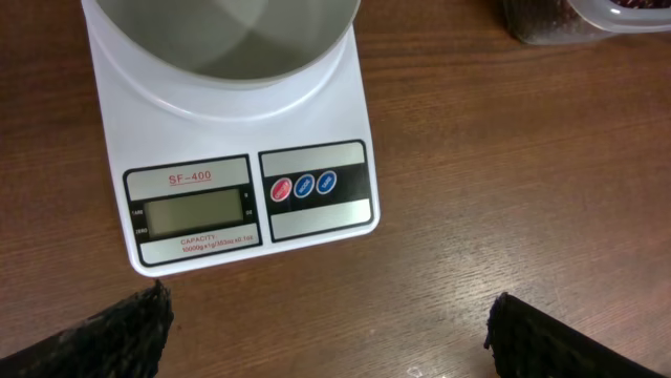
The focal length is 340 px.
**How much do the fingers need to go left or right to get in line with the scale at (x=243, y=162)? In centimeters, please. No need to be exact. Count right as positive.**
-5

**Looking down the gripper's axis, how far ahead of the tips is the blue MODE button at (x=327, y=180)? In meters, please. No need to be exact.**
0.13

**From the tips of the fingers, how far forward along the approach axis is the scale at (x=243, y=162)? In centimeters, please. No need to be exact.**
12

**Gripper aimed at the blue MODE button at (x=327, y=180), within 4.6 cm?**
Yes.

